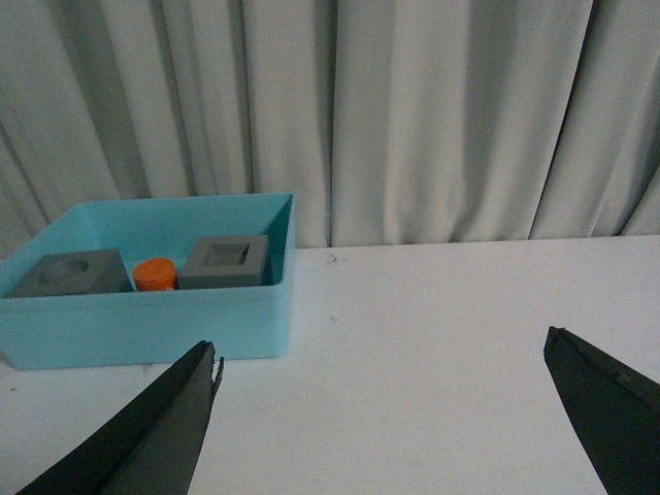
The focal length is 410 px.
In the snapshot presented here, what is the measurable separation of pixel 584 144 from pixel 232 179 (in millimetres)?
490

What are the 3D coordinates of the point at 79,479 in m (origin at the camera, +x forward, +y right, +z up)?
(0.060, -0.037, -0.034)

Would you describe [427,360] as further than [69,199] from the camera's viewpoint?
No

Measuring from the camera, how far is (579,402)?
0.291ft

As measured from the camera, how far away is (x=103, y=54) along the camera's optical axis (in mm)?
510

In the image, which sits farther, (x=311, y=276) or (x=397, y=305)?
(x=311, y=276)

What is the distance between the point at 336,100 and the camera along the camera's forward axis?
0.520 m

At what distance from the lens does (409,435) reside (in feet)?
1.203

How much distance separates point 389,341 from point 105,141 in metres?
0.472

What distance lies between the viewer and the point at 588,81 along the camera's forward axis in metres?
0.511

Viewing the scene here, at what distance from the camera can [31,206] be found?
60.4cm

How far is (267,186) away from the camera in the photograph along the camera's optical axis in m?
0.589

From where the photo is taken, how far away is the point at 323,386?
1.367 feet

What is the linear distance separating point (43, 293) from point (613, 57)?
2.299ft

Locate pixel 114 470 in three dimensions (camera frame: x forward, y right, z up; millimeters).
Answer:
(62, -33, -33)

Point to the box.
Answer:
(144, 326)

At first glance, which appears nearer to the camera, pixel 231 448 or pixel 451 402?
pixel 231 448

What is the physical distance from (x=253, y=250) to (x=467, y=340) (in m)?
0.270
